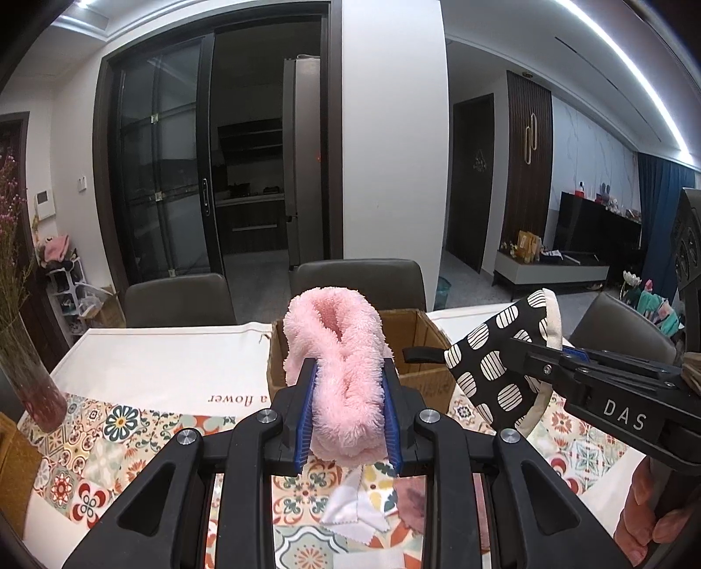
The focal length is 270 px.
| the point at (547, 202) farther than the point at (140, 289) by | 157.4 centimeters |
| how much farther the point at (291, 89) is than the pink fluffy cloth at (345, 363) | 109.8 centimeters |
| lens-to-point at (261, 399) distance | 44.1 centimeters |
